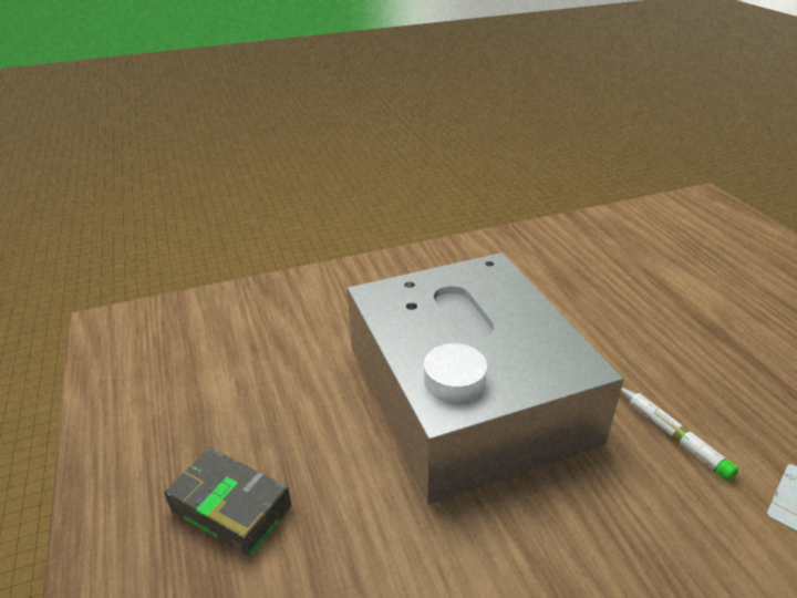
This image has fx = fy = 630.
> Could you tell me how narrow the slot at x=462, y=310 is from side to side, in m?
approx. 0.029 m
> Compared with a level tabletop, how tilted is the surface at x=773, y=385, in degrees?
approx. 0°
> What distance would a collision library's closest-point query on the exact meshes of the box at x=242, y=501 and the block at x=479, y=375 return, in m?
approx. 0.084 m
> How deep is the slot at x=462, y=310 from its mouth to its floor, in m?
approx. 0.007 m
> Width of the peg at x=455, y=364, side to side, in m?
approx. 0.041 m
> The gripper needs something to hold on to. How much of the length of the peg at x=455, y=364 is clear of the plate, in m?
approx. 0.015 m
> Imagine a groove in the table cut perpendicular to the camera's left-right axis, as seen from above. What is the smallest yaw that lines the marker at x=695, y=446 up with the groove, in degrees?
approx. 32°
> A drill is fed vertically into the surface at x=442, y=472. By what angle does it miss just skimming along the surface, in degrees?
approx. 0°
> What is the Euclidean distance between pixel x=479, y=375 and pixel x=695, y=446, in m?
approx. 0.170 m
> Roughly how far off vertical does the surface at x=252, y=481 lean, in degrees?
approx. 90°
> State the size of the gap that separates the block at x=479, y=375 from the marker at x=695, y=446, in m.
approx. 0.037 m
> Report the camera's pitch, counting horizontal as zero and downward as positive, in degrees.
approx. 37°
